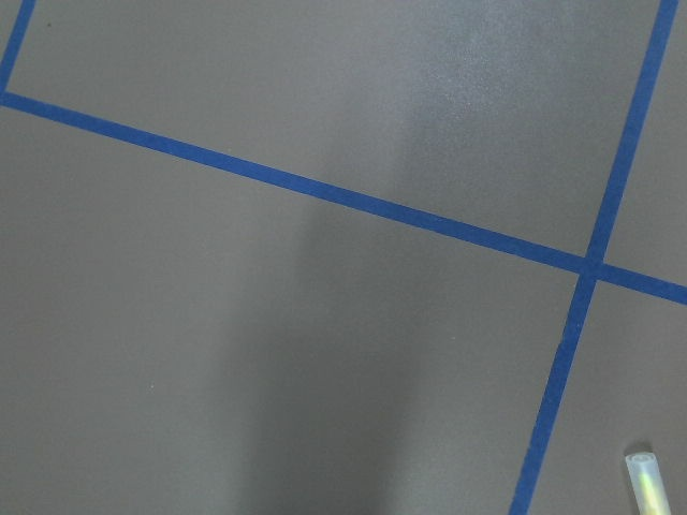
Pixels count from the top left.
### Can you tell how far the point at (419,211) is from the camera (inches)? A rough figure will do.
12

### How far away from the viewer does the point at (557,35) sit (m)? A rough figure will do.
0.30

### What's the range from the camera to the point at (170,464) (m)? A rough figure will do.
0.31

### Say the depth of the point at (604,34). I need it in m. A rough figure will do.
0.30

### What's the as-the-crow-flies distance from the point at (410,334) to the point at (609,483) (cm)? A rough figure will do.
14

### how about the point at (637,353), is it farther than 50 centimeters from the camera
No.

